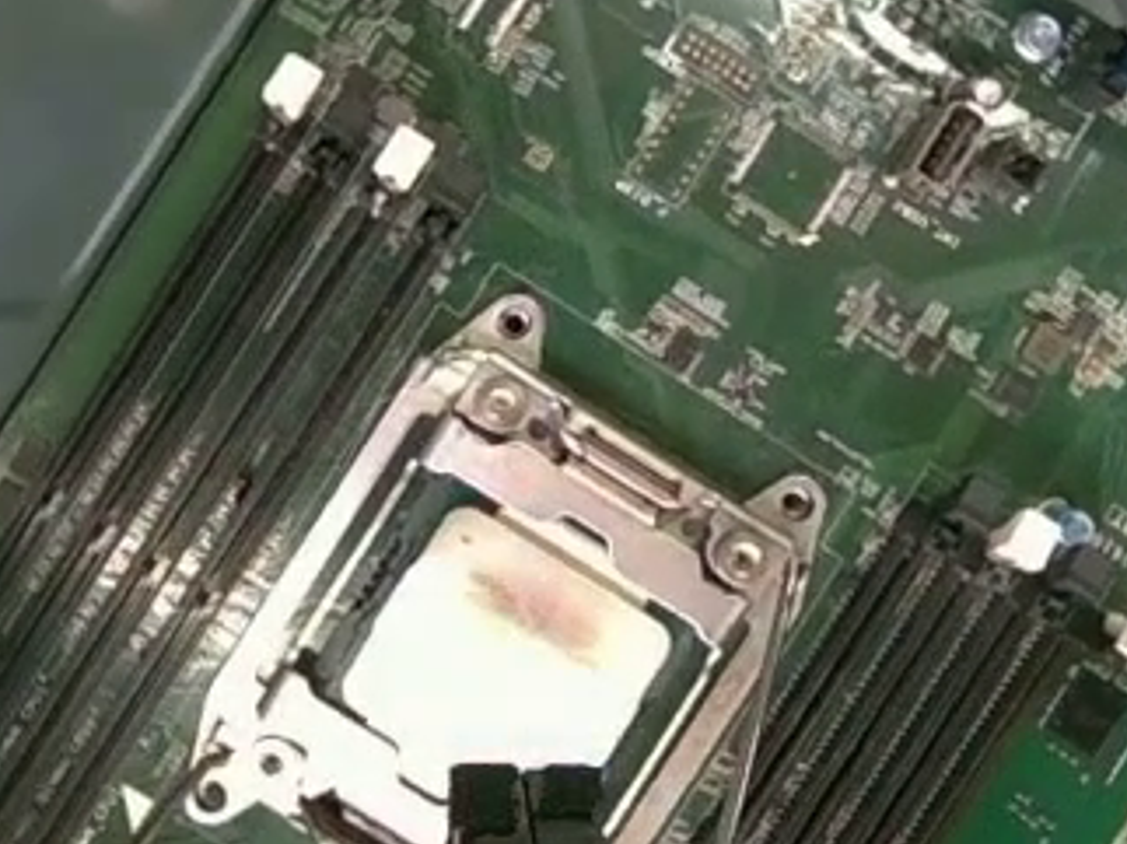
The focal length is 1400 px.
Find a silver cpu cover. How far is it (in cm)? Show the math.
Pixel: (516, 590)
Edges: (310, 526), (698, 776)
Apparent size = √((698 - 310)² + (776 - 526)²) = 462 px
Real size ≈ 7.7 cm
Depth = focal length × real size / apparent size = 1400 × 7.7 / 462 = 23.3 cm
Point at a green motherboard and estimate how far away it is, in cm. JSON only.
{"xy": [827, 208], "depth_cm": 23.2}
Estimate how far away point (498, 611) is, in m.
0.223
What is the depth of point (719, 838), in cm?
22.8
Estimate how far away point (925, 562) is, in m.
0.227
